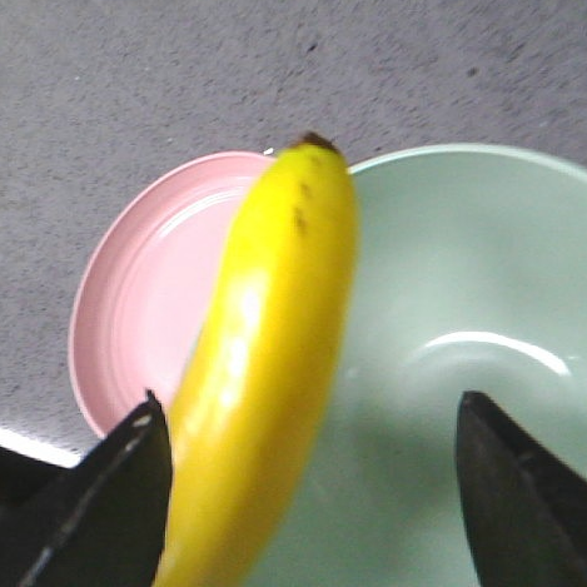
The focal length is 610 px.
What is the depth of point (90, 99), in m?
0.57
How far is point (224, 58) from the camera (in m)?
0.49
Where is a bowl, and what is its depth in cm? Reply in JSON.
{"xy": [498, 363], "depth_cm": 27.6}
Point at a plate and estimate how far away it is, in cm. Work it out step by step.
Location: (149, 301)
Endpoints: (90, 426), (203, 156)
Span in the image = sqrt((203 - 90)^2 + (426 - 156)^2) = 293 px
Real span ≈ 18.8 cm
Depth = focal length * real span / span in the image = 610 * 18.8 / 293 = 39.1 cm
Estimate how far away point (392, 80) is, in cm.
39.6
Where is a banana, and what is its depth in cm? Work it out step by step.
Location: (274, 338)
Endpoints: (194, 351), (327, 395)
Span in the image = sqrt((327 - 194)^2 + (395 - 351)^2) = 140 px
Real span ≈ 3.6 cm
Depth = focal length * real span / span in the image = 610 * 3.6 / 140 = 15.7 cm
